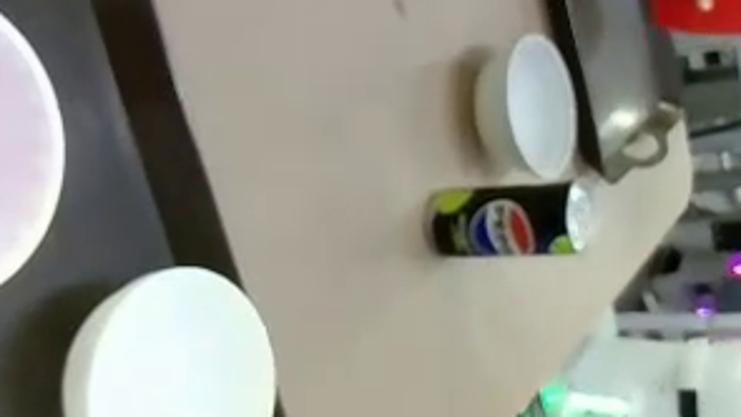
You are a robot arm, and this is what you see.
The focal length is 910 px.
> length the can please
Measure in millimeters.
The span of the can along its longest direction is 117mm.
> the can, width
Measure in millimeters.
From the image, the width of the can is estimated at 48mm.
> How far into the scene is the can, counting from the camera, in millimeters?
Judging by eye, the can is 614mm from the camera.
> From where this photo was taken, how far away is the white bowl at pixel (172, 362), in millimeters?
The distance from the camera to the white bowl at pixel (172, 362) is 395mm.
